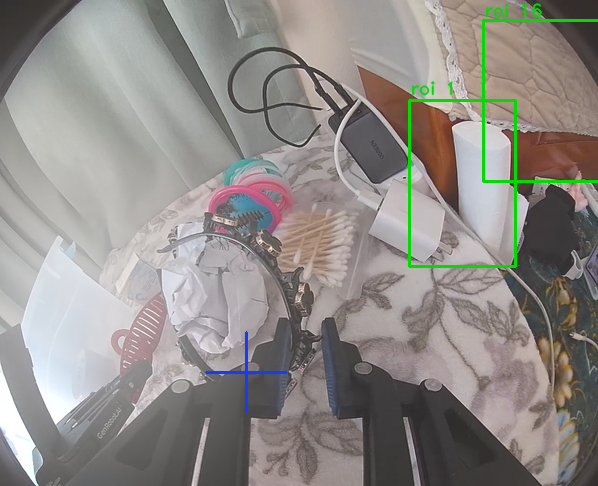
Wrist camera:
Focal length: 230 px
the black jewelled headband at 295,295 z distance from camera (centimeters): 11.7
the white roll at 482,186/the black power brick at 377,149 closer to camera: white roll
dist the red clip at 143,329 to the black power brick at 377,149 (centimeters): 27.0
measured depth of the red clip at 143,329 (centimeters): 18.2
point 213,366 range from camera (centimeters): 17.1
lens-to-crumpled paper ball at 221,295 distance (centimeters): 14.1
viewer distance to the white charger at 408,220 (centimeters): 14.4
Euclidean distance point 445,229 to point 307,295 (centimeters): 13.0
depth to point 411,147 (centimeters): 19.9
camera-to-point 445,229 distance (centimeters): 16.1
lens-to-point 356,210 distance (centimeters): 19.9
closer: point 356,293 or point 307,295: point 307,295
